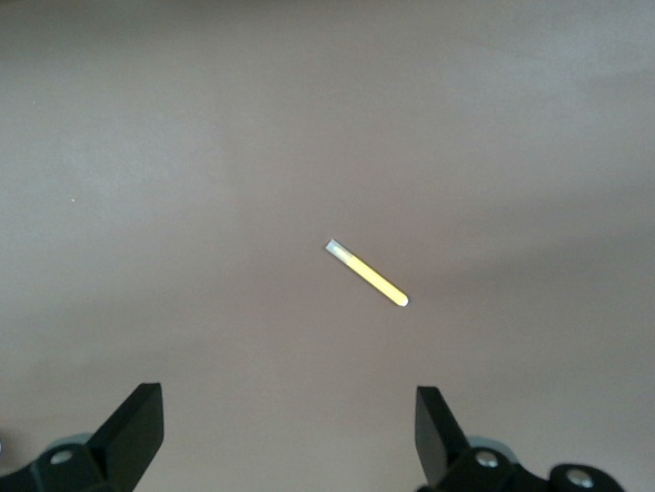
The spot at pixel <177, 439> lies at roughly 63.3 cm from the camera.
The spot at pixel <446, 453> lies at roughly 11.4 cm from the camera.
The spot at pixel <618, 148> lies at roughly 54.2 cm from the camera.
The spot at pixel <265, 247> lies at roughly 57.7 cm from the camera.
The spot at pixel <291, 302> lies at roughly 59.0 cm from the camera.
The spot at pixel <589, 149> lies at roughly 54.4 cm from the camera.
